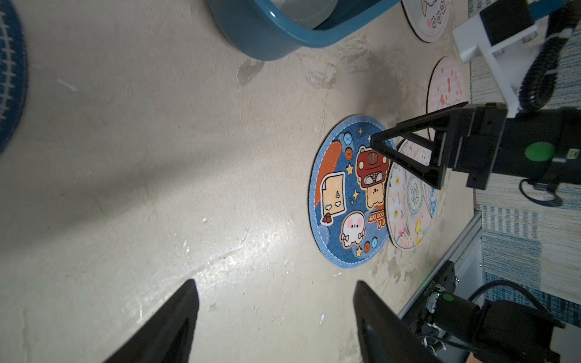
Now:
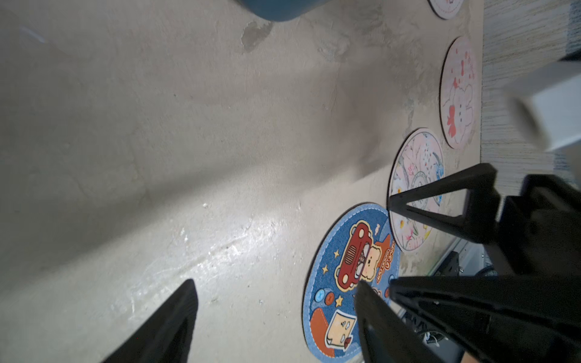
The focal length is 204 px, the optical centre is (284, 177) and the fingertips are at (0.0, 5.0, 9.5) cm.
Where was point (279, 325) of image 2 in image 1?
[273, 330]
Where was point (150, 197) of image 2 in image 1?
[157, 213]
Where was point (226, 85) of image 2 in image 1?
[224, 115]
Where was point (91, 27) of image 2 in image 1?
[112, 76]
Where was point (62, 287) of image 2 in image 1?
[82, 292]
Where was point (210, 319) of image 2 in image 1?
[209, 323]
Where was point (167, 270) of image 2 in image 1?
[170, 278]
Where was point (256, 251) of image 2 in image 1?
[251, 261]
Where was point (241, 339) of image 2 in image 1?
[237, 343]
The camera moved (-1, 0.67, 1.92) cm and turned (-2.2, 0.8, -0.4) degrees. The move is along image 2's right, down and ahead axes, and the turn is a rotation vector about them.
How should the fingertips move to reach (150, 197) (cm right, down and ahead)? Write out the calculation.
Same point in image 1: (157, 213)
Lens distortion: small
With the camera's turn undone = (157, 213) rotated by (2.2, -0.8, 0.4) degrees = (154, 204)
Parallax in y = 204 - 197 = 7 px, too small to triangulate
Estimated depth ≈ 12.3 cm
Right of the camera = (x - centre x) × depth / focal length = (150 - 284) × 12.3 / 204 = -8.1 cm
Down from the camera = (y - centre y) × depth / focal length = (197 - 177) × 12.3 / 204 = 1.2 cm
From the fingertips = (right, down, depth) - fingertips = (-8.1, 1.2, 12.3) - (0.0, 5.0, 9.5) = (-8.1, -3.8, 2.8) cm
Is that point where the fingertips would close? no
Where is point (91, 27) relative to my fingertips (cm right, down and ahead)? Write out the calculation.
Same point in image 1: (112, 76)
Lens distortion: small
With the camera's turn undone = (112, 76) rotated by (2.2, -0.8, 0.4) degrees = (104, 63)
Parallax in y = 63 - 27 = 36 px
Pixels from centre = 63 - 177 = -114 px
Depth = (focal length × move down - pixels from centre × move ahead) / parallax = (204 × 0.67 - (-114) × 1.92) / 36 = (136.68 - (-218.88)) / 36 = 355.56 / 36 = 9.9 cm
Right of the camera ≈ -9.4 cm
Down from the camera ≈ -6.8 cm
From the fingertips = (right, down, depth) - fingertips = (-9.4, -6.8, 9.9) - (0.0, 5.0, 9.5) = (-9.4, -11.8, 0.4) cm
Is that point where the fingertips would close? no
